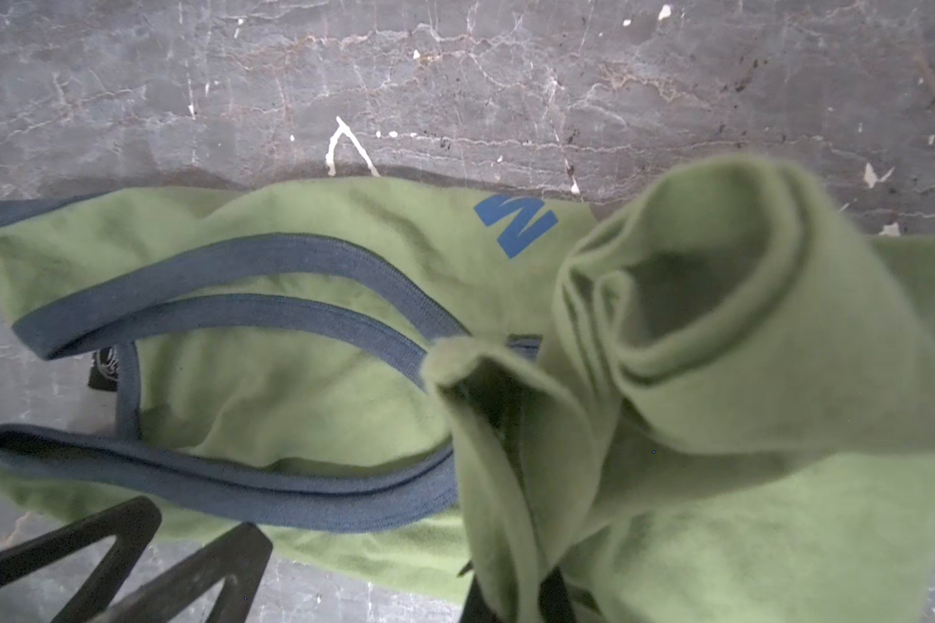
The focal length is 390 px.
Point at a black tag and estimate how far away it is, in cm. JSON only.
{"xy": [105, 359], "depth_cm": 20.2}
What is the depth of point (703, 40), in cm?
16.8
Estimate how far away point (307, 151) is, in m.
0.19
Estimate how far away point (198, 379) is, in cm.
19.8
